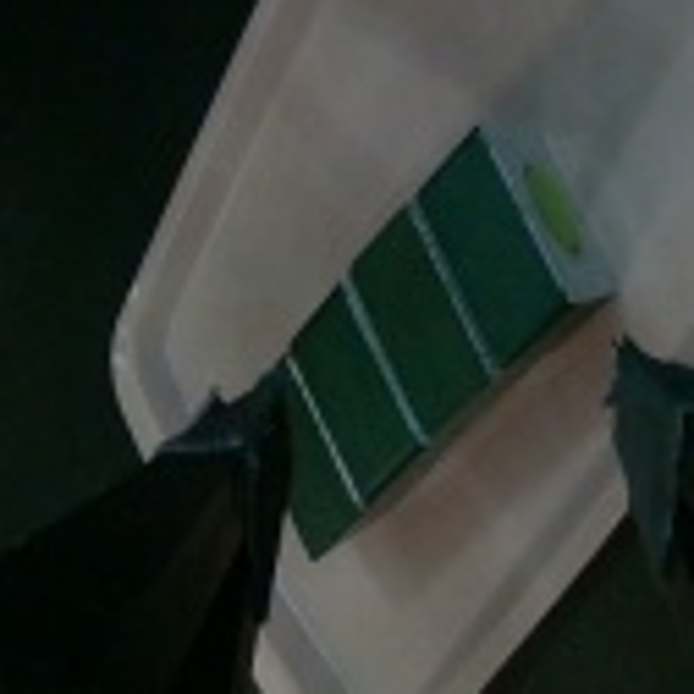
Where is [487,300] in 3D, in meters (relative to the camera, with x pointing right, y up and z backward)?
(0.034, 0.008, -0.205)

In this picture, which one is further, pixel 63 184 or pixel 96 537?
pixel 63 184

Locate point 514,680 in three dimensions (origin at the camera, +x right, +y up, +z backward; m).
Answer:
(0.049, -0.073, -0.251)

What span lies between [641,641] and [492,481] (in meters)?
0.05

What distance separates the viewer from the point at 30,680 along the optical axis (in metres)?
0.08

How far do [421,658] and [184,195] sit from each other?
14.4 cm

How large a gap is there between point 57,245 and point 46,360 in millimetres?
38

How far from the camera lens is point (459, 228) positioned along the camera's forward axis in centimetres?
20.7

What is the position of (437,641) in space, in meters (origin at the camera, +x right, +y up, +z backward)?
(0.028, -0.066, -0.261)

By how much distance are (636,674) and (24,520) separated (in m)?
0.27

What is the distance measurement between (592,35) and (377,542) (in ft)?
0.43

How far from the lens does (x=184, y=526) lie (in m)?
0.10

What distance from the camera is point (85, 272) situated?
1.155ft

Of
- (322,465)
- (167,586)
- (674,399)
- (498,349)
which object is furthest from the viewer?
(322,465)

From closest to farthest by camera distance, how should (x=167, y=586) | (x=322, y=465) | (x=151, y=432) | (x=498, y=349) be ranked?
(x=167, y=586), (x=498, y=349), (x=322, y=465), (x=151, y=432)

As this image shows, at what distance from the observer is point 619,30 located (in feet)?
0.70

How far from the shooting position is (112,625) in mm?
82

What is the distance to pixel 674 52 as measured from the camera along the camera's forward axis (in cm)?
20.5

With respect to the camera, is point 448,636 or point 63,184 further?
point 63,184

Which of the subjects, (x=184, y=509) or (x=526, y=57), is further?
(x=526, y=57)

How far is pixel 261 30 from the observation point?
282 mm

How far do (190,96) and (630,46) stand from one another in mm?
160

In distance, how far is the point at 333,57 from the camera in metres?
0.27
